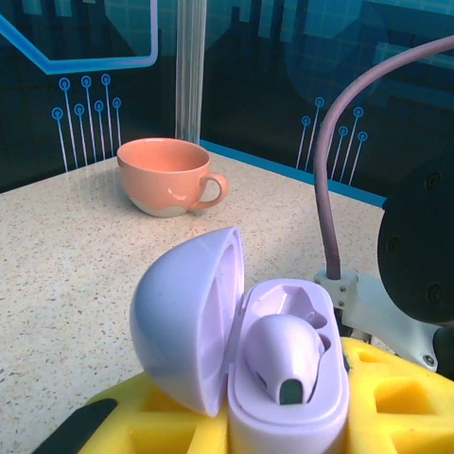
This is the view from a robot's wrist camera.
Scanning this photo from bottom to top, which of the lilac earbud at (284, 347) or the salmon-pink ceramic cup do you reach last?

the salmon-pink ceramic cup

If the image is read out row by row starting from the top, is the lilac earbud at (284, 347) reached before the salmon-pink ceramic cup?

no

If the camera's view of one object were obstructed by the other after lining them up, which would be getting obstructed, the salmon-pink ceramic cup or the lilac earbud at (284, 347)?

the salmon-pink ceramic cup

Sweeping your eyes across the image from left to right, which do you reach first, the salmon-pink ceramic cup or the lilac earbud at (284, 347)?

the salmon-pink ceramic cup

Would it be a mistake to describe the lilac earbud at (284, 347) as being to the left of the salmon-pink ceramic cup in this photo?

yes

With two side-by-side cameras at this spot, which would have the smaller pixel offset between views: the lilac earbud at (284, 347) or the salmon-pink ceramic cup?

the salmon-pink ceramic cup

